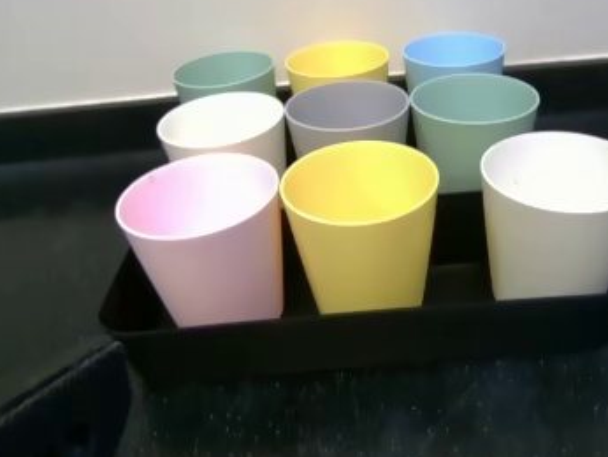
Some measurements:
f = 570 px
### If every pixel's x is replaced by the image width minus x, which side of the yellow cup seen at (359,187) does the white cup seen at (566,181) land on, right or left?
left

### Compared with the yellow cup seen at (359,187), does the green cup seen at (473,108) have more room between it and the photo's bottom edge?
yes

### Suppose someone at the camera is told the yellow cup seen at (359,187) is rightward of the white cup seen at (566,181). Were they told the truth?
no

